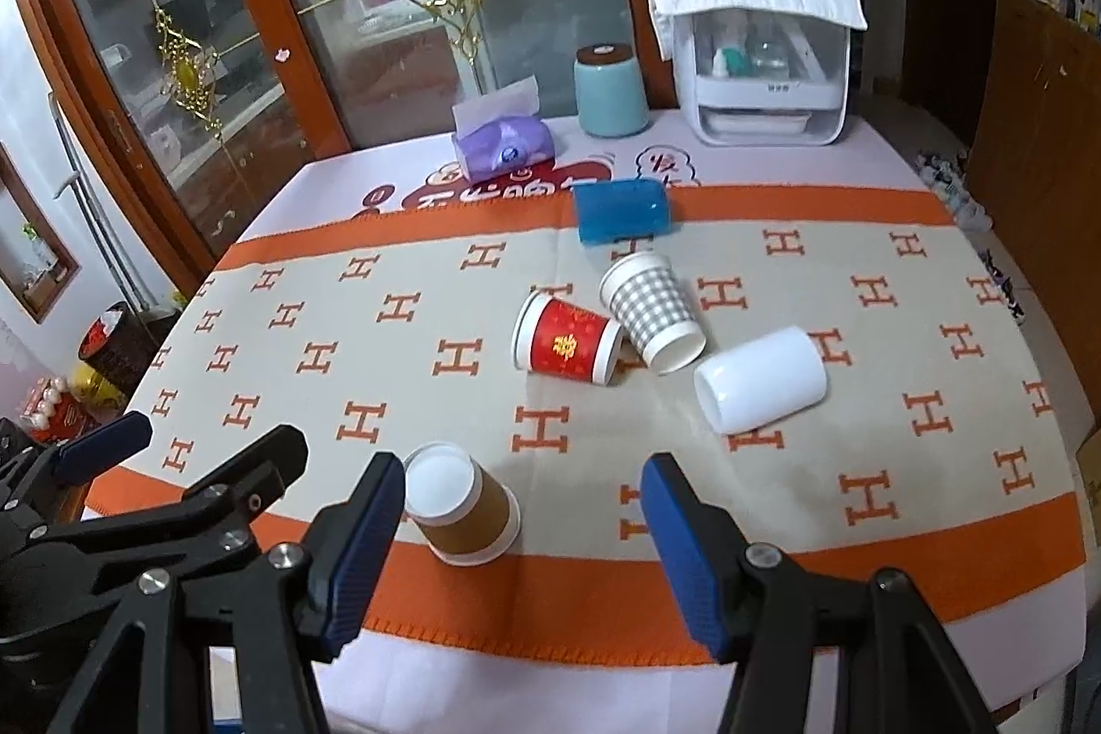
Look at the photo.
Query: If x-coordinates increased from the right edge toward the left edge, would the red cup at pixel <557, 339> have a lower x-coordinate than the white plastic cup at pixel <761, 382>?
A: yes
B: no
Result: B
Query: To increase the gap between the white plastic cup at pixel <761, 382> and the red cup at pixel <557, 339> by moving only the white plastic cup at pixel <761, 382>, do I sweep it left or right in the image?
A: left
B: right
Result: B
